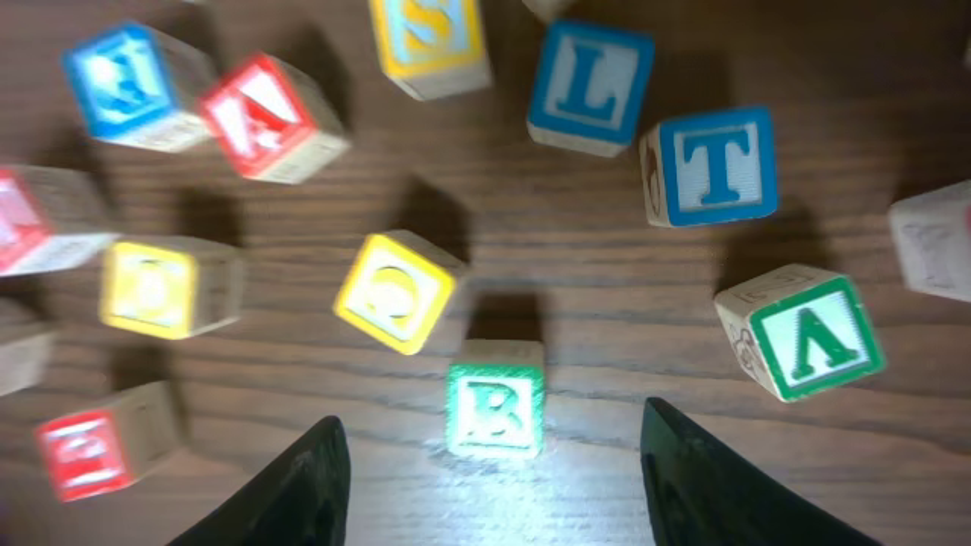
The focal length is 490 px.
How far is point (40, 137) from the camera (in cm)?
19.8
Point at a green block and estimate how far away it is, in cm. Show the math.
Location: (496, 393)
Edges: (446, 398), (543, 398)
Size in the image = 543 - 446 = 97 px
Real size ≈ 3.0 cm
Depth = focal length · real size / size in the image = 490 · 3.0 / 97 = 15.2 cm
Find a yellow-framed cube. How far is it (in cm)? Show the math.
Location: (399, 287)
Edges: (356, 264), (443, 313)
Size in the image = √((443 - 356)² + (313 - 264)²) = 100 px
Real size ≈ 3.1 cm
Depth = focal length · real size / size in the image = 490 · 3.1 / 100 = 15.2 cm
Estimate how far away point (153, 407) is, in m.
0.193
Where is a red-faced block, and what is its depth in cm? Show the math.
Location: (267, 112)
Edges: (238, 72), (308, 174)
Size in the image = √((308 - 238)² + (174 - 72)²) = 124 px
Real size ≈ 3.9 cm
Depth = focal length · real size / size in the image = 490 · 3.9 / 124 = 15.4 cm
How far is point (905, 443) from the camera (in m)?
0.168
